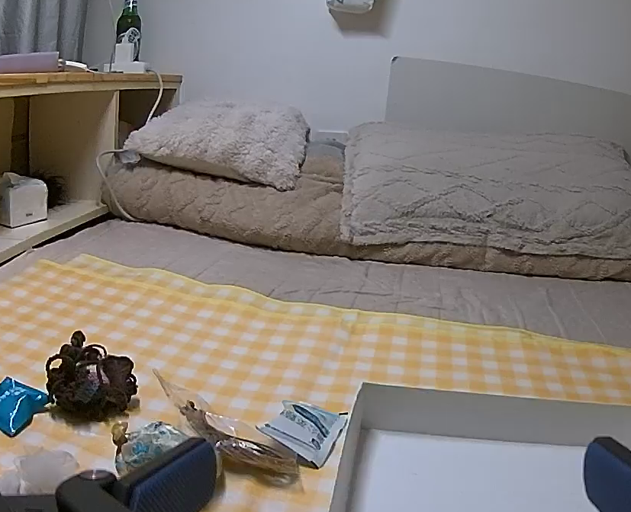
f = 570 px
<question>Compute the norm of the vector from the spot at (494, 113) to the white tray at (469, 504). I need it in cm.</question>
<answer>Taking depth into account, the spot at (494, 113) and the white tray at (469, 504) are 116.6 cm apart.</answer>
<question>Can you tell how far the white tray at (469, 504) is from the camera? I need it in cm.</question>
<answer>The range from the camera to the white tray at (469, 504) is 42.1 cm.</answer>
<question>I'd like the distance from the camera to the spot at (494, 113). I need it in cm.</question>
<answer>The spot at (494, 113) lies at roughly 138.1 cm from the camera.</answer>
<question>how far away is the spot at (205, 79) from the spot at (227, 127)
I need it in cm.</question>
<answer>The spot at (205, 79) lies at a distance from the spot at (227, 127) of about 37.6 cm.</answer>
